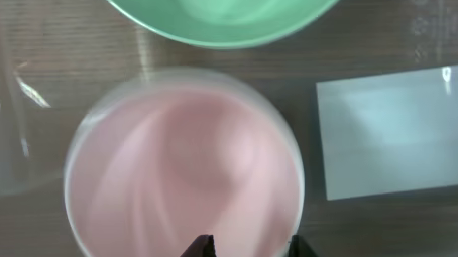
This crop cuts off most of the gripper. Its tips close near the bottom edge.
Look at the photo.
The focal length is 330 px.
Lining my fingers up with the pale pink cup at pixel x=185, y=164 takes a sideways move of 3.6 centimeters to the left.
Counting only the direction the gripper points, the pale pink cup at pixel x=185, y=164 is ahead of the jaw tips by 8.0 centimeters.
